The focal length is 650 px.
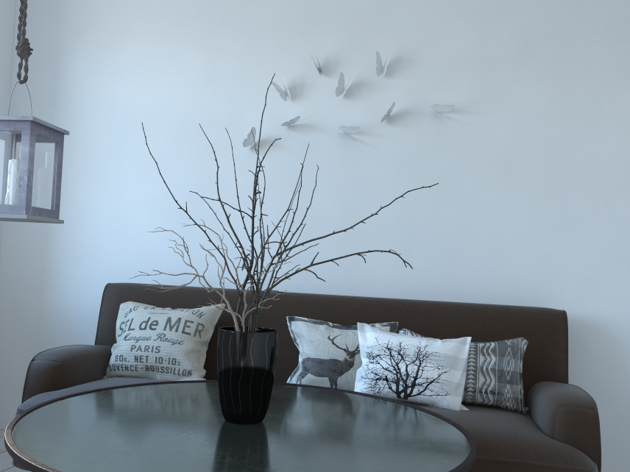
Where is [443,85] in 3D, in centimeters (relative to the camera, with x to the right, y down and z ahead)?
(61, -72, 314)

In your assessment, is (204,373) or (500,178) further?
(500,178)

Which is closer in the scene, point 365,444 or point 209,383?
point 365,444

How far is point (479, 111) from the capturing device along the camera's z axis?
310 cm

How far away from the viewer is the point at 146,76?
3419 mm

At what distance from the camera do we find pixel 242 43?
3.33m

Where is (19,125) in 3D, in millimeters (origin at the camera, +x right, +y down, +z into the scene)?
(-920, -345, 2011)

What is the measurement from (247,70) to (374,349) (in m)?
1.59

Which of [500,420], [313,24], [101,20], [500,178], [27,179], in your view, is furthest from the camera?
[101,20]

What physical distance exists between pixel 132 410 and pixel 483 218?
1846mm

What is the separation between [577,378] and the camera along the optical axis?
9.72ft

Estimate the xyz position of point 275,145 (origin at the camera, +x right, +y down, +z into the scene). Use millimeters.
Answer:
(-198, -452, 3274)

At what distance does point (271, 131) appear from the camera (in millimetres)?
3281

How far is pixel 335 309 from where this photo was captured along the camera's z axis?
2.93 meters

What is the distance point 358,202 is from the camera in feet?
10.4

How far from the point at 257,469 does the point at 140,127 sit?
2364mm

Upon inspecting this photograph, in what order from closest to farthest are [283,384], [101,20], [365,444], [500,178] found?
[365,444]
[283,384]
[500,178]
[101,20]

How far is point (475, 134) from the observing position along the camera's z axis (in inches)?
122

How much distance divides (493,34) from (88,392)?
7.79 ft

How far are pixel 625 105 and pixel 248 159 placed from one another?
5.82ft

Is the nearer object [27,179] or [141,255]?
[27,179]

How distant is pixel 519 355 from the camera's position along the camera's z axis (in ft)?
8.68

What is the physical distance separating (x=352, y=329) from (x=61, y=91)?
2.08 m
